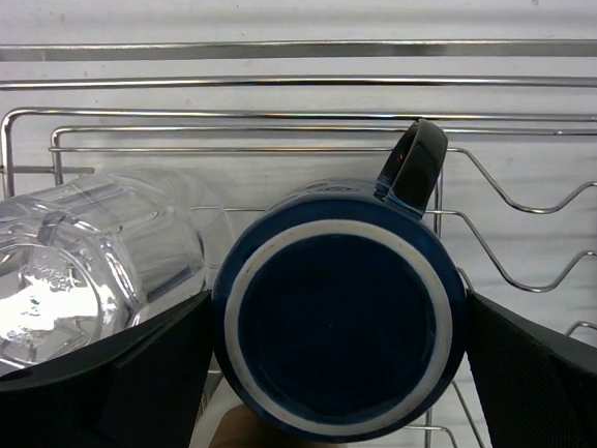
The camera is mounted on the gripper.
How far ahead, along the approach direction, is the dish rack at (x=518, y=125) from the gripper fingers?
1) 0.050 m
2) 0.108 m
2
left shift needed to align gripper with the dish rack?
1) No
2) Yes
1
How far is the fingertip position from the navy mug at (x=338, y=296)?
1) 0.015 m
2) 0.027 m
2
